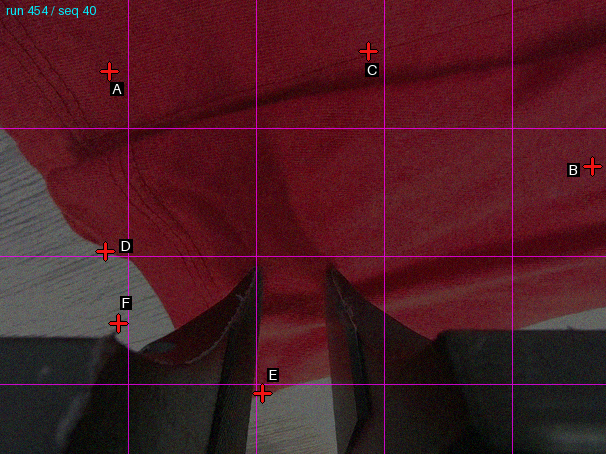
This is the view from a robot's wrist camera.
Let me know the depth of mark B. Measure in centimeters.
About 12.9 centimetres
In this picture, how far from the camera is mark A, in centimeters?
About 10.3 centimetres
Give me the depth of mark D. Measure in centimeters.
About 14.3 centimetres
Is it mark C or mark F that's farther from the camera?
Mark F
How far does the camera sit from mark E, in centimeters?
About 18.9 centimetres
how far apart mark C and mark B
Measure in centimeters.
About 9.0 centimetres
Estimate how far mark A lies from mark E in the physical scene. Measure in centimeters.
About 15.8 centimetres
